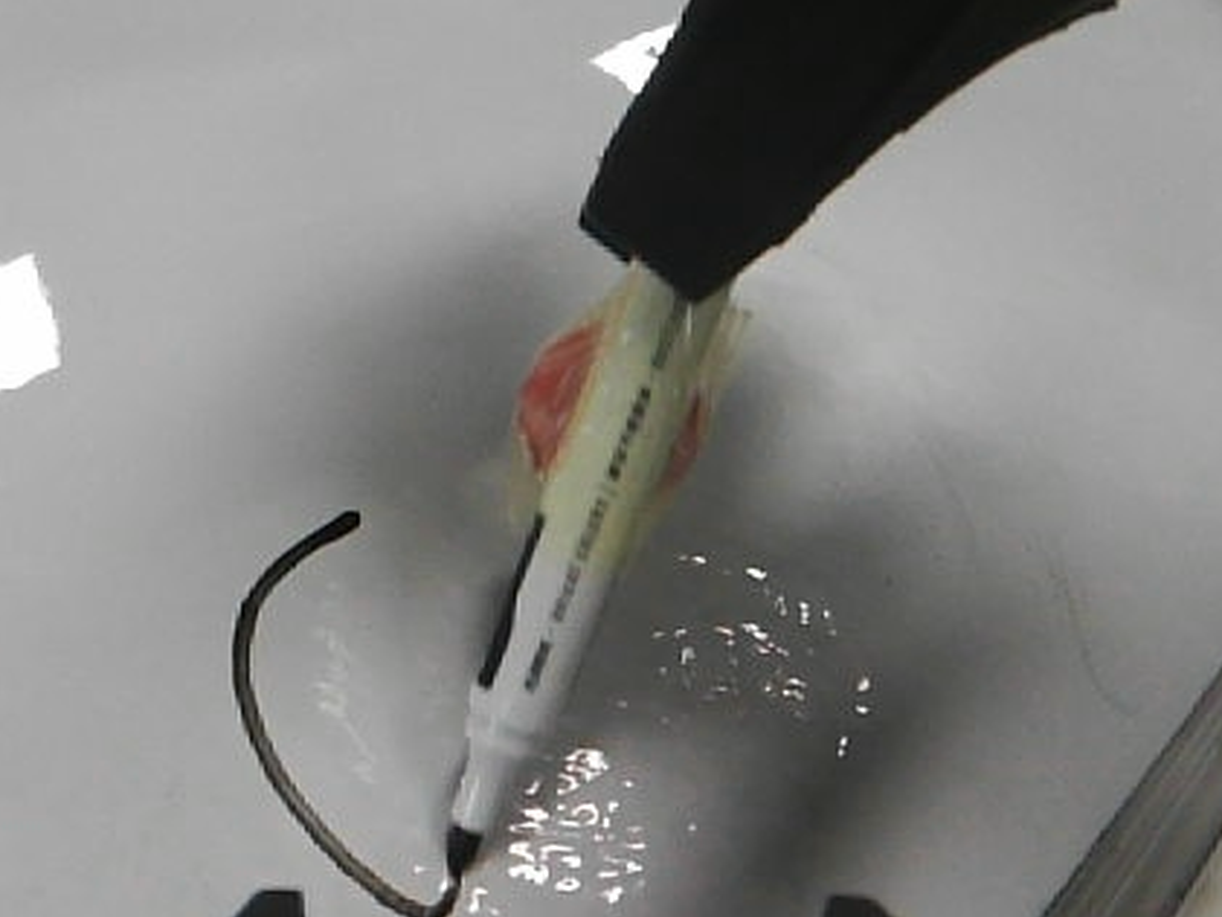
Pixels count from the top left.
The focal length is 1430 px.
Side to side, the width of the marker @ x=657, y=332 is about 15 millimetres.
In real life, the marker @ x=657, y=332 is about 98 millimetres long.
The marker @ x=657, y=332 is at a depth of 216 millimetres.
